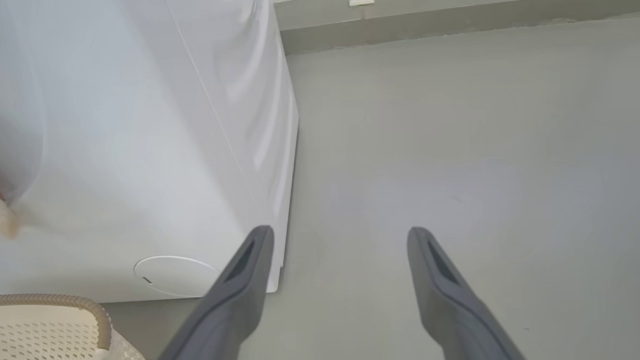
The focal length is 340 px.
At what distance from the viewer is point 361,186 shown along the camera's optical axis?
61.5 centimetres

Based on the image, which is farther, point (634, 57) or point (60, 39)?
point (634, 57)

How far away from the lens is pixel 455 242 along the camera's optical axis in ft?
1.635

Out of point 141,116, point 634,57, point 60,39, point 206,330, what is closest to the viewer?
point 206,330

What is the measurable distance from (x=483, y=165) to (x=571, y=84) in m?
0.343

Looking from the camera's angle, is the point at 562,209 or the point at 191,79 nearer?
the point at 191,79

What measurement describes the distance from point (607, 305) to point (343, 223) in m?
0.373

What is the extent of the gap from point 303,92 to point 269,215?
1.643ft

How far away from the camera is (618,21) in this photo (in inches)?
35.80

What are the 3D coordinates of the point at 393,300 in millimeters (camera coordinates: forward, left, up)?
(448, -100, -164)

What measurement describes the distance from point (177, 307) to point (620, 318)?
0.587 metres

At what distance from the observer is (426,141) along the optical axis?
0.675 meters

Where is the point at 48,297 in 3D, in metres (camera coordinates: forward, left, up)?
(0.361, 0.298, -0.128)

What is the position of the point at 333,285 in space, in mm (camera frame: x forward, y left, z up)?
(480, -18, -152)

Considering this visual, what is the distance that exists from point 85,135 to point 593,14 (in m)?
1.219

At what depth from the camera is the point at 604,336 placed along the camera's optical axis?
369mm

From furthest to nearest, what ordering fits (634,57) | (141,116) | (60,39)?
1. (634,57)
2. (141,116)
3. (60,39)

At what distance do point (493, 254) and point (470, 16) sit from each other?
757 millimetres

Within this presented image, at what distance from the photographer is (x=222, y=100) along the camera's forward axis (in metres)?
0.337

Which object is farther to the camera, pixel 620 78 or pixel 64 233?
pixel 620 78

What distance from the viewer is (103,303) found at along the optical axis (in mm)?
496

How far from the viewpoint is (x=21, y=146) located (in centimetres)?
30.1

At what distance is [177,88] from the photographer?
0.845 ft
